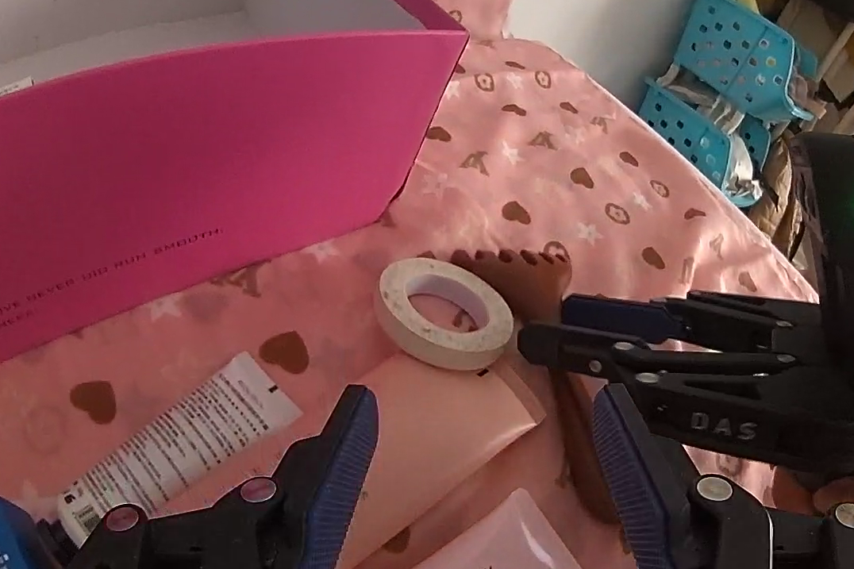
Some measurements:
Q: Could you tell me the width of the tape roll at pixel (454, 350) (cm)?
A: 5.7 cm.
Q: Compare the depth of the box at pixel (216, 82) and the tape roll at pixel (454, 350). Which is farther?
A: The tape roll.
